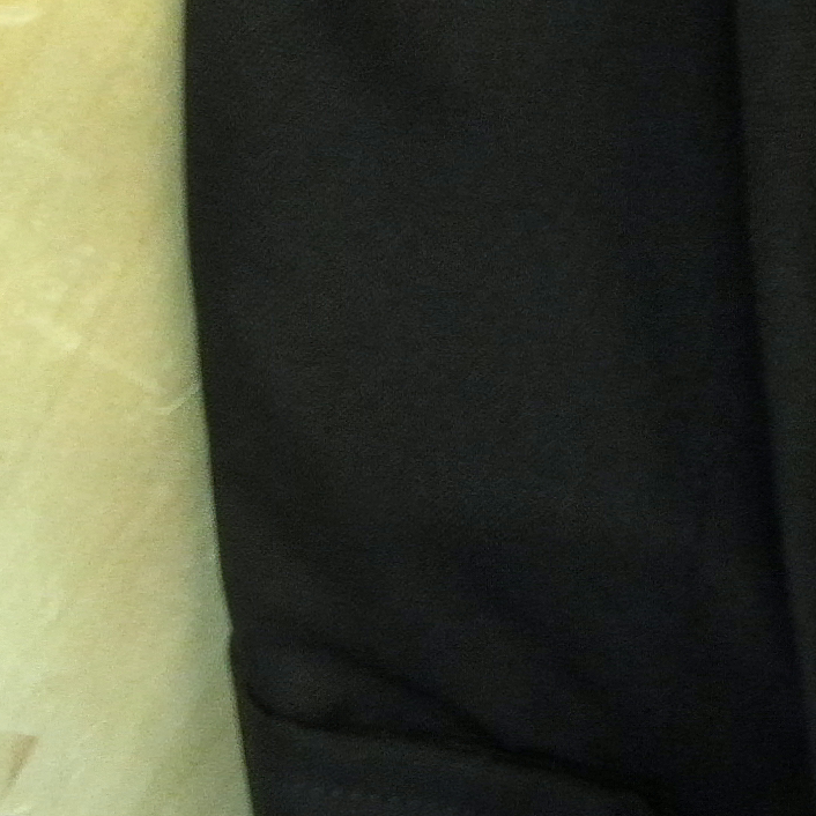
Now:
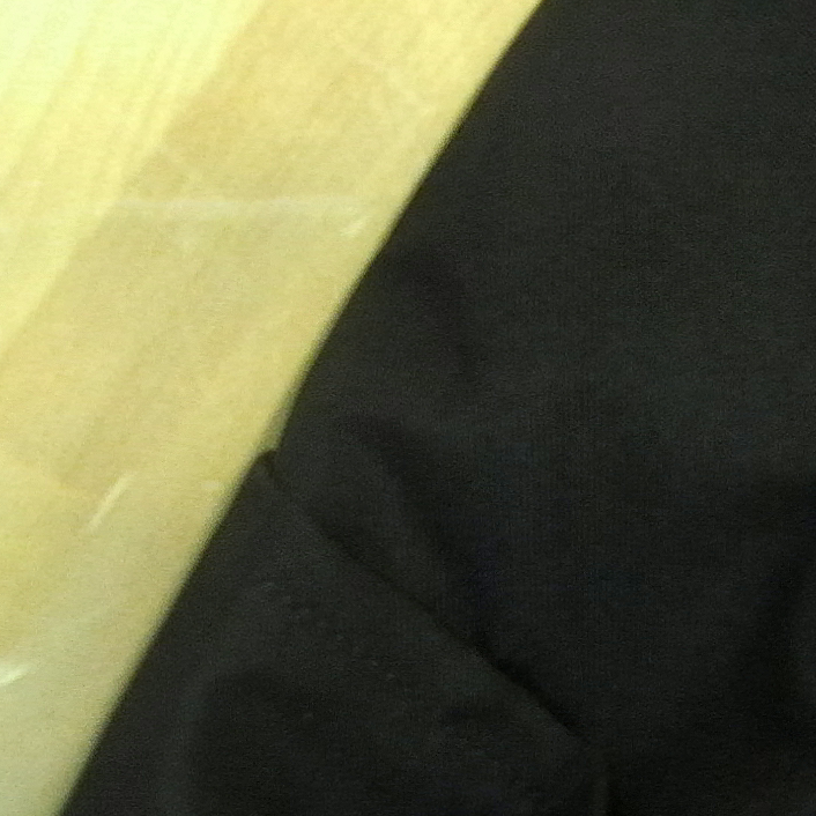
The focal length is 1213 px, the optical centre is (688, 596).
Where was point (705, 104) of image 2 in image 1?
out of view
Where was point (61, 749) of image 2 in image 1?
out of view
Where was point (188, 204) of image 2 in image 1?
out of view
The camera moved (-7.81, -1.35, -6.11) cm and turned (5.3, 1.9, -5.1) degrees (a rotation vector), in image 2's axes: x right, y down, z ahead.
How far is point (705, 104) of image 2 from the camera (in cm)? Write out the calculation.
Same point in image 1: out of view, so can't triangulate
Depth by eye ≈ 18.3 cm
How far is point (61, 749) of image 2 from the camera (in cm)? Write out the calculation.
Same point in image 1: out of view, so can't triangulate
Depth by eye ≈ 21.3 cm
